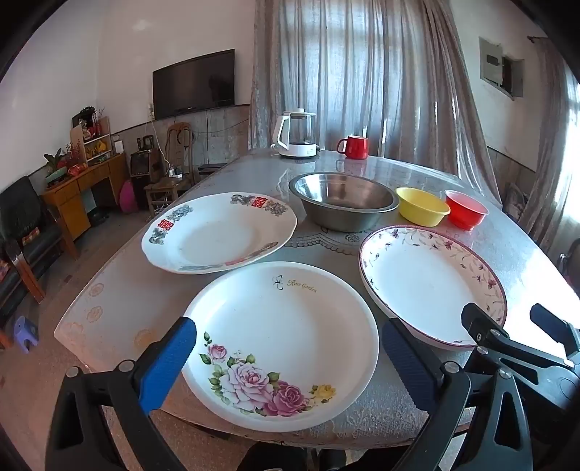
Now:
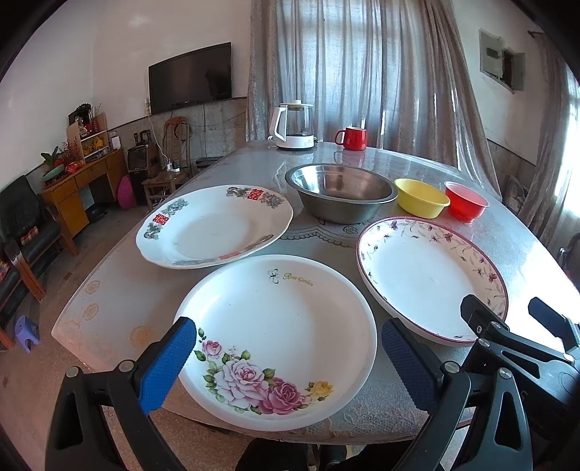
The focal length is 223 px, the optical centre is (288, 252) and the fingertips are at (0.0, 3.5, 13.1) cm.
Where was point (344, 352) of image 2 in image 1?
[347, 356]
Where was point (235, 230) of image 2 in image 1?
[239, 237]
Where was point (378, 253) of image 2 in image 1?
[379, 261]
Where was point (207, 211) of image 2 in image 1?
[211, 217]
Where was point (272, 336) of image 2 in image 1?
[277, 340]
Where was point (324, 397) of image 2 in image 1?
[328, 400]
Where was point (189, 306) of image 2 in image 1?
[195, 311]
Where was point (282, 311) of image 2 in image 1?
[285, 316]
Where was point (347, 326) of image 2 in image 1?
[350, 332]
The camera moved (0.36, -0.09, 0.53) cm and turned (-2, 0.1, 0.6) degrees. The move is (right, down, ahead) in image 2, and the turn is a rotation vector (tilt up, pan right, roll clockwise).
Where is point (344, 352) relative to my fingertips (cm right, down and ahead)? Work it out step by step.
Same point in image 1: (347, 356)
Lens distortion: too large to triangulate
Estimated depth ~ 15.1 cm
Right of the camera ~ 4.2 cm
Down from the camera ~ 7.4 cm
Offset = (right, down, depth) - fingertips = (4.2, 7.4, 15.1) - (0.0, 3.5, 13.1) = (4.2, 3.9, 2.0) cm
Is that point where the fingertips would close? no
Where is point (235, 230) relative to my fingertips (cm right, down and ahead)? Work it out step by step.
Same point in image 1: (239, 237)
Lens distortion: small
With the camera's turn undone = (239, 237) rotated by (2, -0.1, -0.6) degrees = (238, 230)
Disparity in x = 238 - 235 = 3 px, too small to triangulate
Estimated depth ~ 28.3 cm
Right of the camera ~ -6.9 cm
Down from the camera ~ -2.9 cm
Offset = (right, down, depth) - fingertips = (-6.9, -2.9, 28.3) - (0.0, 3.5, 13.1) = (-6.9, -6.4, 15.2) cm
Is that point where the fingertips would close? no
